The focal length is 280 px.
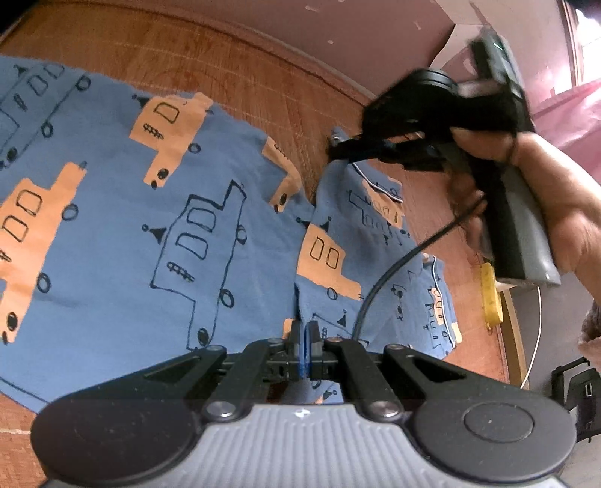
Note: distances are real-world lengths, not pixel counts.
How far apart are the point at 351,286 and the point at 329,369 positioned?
0.139 meters

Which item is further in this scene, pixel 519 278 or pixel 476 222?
pixel 476 222

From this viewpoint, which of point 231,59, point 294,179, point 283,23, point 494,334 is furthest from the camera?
point 494,334

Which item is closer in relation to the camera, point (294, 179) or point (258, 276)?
point (258, 276)

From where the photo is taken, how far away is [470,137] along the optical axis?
5.36 inches

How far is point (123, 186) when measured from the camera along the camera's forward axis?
5.24 inches

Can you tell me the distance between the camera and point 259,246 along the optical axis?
18.5 centimetres

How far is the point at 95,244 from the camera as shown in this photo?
114mm

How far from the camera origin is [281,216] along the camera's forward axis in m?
0.208

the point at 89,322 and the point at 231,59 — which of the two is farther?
the point at 231,59

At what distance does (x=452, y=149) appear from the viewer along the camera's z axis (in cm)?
15.9

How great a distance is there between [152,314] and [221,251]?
58 millimetres

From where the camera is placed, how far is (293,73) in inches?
12.59

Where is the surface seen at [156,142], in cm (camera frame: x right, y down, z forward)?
(-9.5, -7.5, 15.1)

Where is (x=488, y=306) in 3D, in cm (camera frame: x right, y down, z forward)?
(39.3, 10.4, 49.4)

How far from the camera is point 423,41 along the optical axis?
1.224 feet

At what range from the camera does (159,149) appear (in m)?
0.151

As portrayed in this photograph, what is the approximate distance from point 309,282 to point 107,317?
0.138 meters

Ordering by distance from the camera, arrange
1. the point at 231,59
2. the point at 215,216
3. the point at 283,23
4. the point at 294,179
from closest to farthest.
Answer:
the point at 215,216
the point at 294,179
the point at 231,59
the point at 283,23

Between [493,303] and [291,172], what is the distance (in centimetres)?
52.8

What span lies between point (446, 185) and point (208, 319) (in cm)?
62.8

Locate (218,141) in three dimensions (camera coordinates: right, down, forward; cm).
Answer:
(-5.7, -7.8, 16.9)
